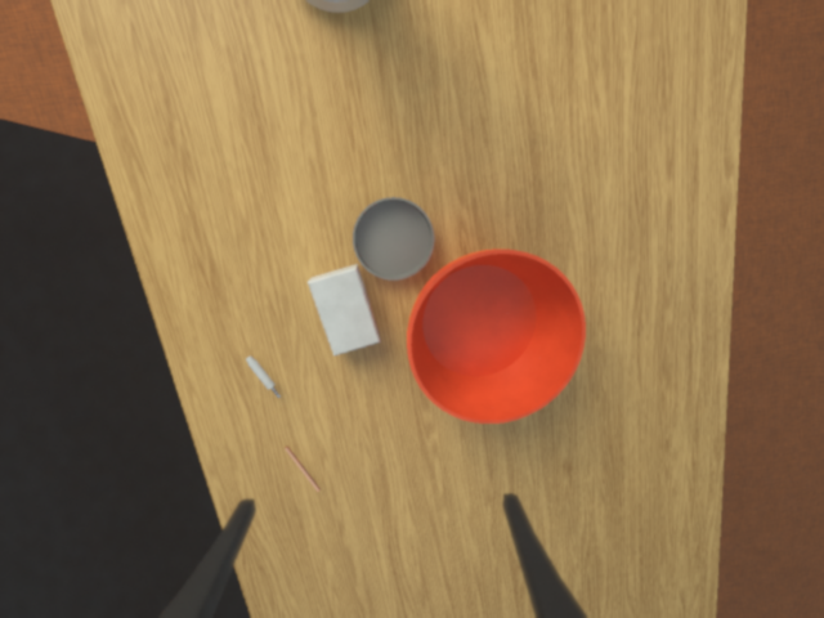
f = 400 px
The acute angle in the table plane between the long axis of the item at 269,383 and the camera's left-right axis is 59 degrees.
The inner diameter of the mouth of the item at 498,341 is 15.1 cm.
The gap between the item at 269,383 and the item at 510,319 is 14.5 cm.
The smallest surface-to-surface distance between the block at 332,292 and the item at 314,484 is 12.1 cm.
